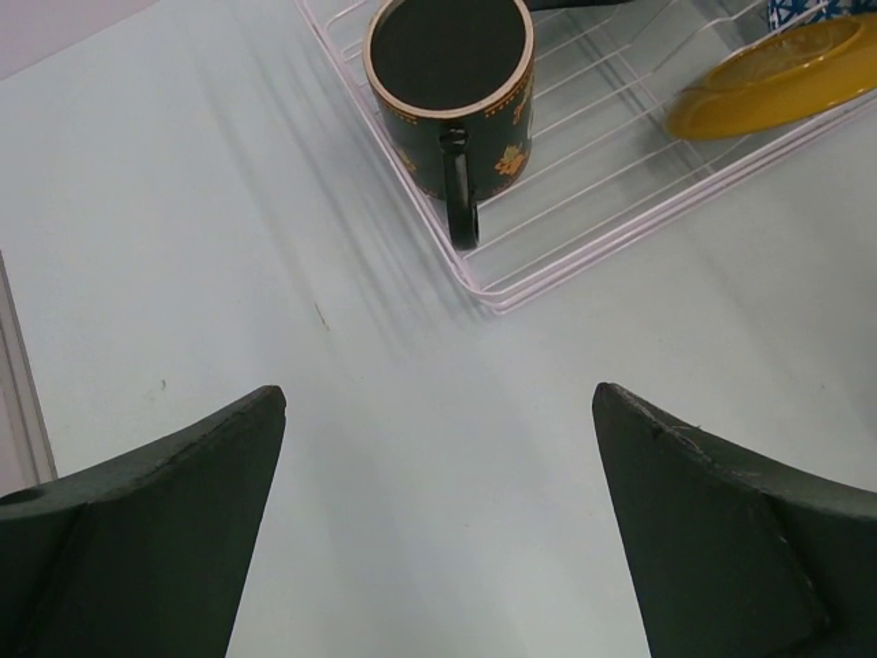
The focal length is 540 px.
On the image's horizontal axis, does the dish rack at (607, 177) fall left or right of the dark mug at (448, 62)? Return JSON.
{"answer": "right"}
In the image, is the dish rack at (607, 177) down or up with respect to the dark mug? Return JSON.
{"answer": "down"}
